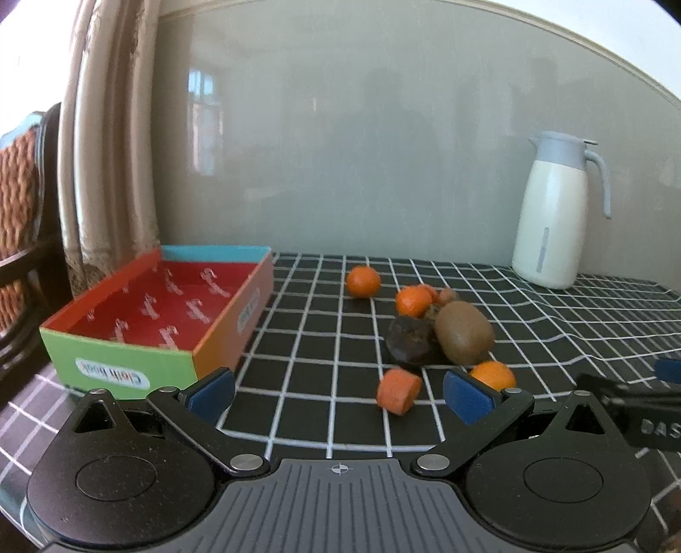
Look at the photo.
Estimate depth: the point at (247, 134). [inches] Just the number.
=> 20.6
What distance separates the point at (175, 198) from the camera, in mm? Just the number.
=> 576
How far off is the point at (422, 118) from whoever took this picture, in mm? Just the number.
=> 490
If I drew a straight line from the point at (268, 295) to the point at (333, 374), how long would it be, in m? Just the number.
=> 0.152
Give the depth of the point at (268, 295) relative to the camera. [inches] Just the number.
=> 14.7
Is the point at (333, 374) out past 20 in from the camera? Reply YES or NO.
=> NO.
